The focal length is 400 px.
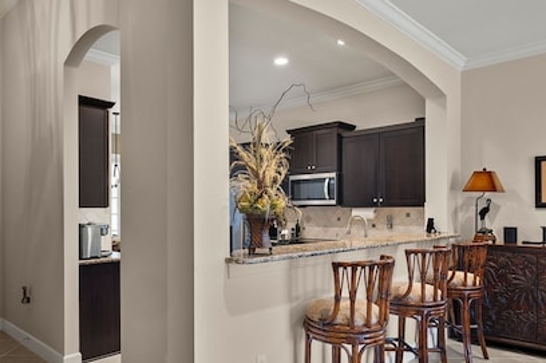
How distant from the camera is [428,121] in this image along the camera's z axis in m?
4.59

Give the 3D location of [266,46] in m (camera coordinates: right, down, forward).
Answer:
(-0.09, -1.38, 4.27)

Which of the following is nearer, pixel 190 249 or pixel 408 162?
pixel 190 249

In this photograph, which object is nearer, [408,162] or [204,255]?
[204,255]

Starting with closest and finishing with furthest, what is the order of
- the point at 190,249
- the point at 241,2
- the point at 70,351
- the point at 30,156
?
the point at 190,249, the point at 241,2, the point at 70,351, the point at 30,156

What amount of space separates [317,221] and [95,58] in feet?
12.3

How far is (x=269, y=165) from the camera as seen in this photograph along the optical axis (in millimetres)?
2203

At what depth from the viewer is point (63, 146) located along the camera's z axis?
3.11m

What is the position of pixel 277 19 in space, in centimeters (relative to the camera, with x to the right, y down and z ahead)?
(2, -141, 368)

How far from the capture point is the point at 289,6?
2618mm

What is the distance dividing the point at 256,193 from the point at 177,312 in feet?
2.44

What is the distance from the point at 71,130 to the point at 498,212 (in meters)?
4.23

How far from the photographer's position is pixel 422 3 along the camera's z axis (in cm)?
346

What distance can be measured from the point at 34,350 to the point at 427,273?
11.8 ft

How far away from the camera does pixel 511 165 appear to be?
4.40 metres

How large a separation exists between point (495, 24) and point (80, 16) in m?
3.48

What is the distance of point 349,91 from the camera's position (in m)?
5.77

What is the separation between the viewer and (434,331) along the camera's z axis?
13.8ft

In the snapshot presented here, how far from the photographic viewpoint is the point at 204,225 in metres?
1.90

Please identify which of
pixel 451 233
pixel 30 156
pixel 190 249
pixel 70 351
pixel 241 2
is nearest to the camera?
pixel 190 249

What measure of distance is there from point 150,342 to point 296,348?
872mm

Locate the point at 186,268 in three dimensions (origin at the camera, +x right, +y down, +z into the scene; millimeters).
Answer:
(-414, 415, 1851)
